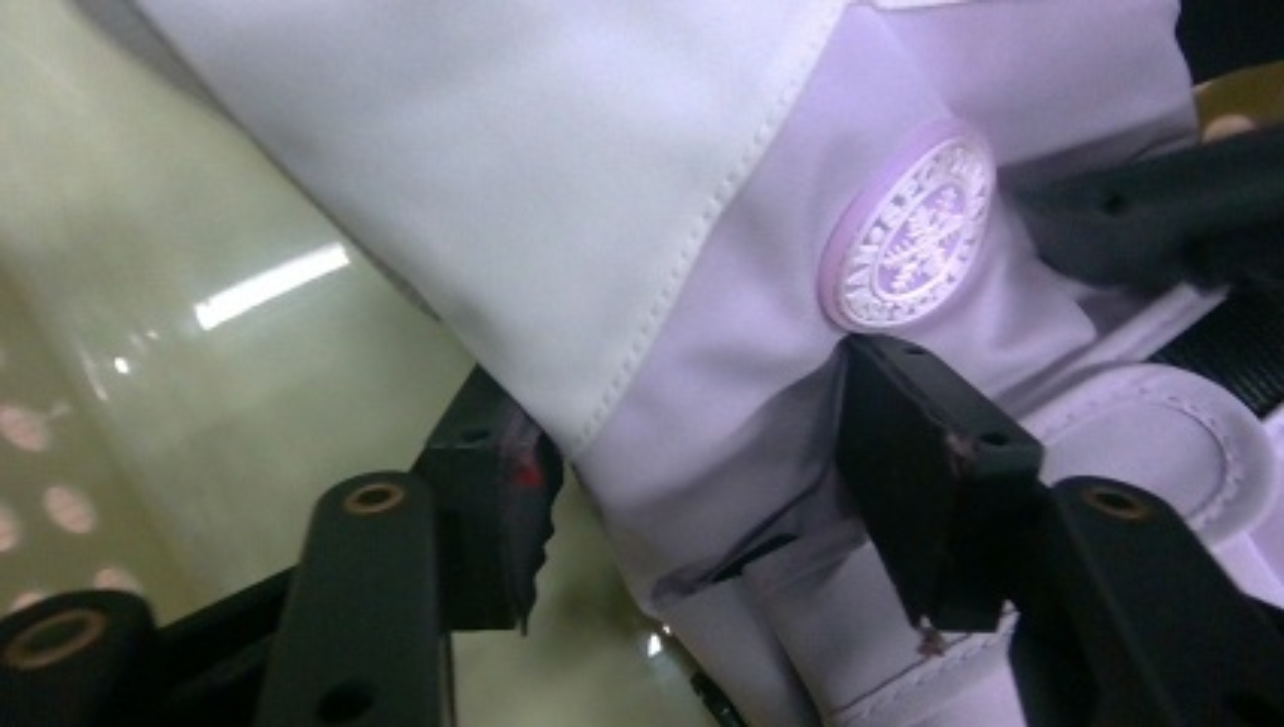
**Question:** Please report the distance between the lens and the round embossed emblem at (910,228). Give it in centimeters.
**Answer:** Roughly 8.0 centimeters from the viewpoint.

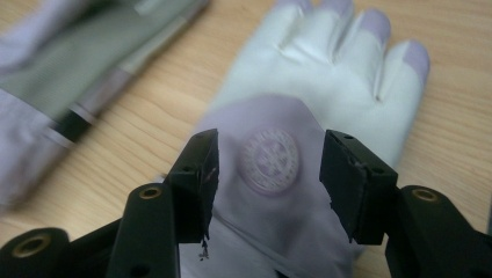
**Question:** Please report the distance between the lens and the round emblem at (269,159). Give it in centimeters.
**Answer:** Roughly 14.0 centimeters from the viewpoint.

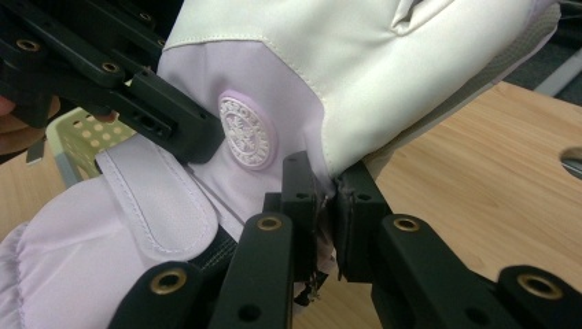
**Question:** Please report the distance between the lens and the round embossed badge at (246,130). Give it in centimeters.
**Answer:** Roughly 10.8 centimeters from the viewpoint.

